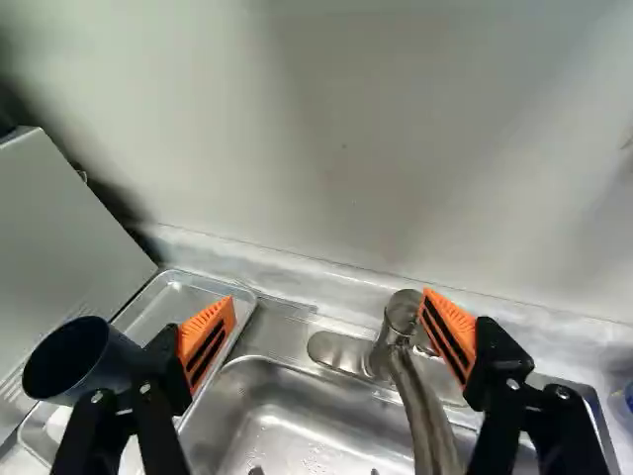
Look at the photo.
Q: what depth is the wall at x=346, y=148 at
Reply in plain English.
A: The wall at x=346, y=148 has a depth from the camera of 26.0 cm.
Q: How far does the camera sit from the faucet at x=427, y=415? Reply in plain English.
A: The faucet at x=427, y=415 lies at roughly 17.9 cm from the camera.
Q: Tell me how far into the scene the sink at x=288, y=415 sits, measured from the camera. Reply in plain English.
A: The sink at x=288, y=415 has a depth from the camera of 49.0 cm.
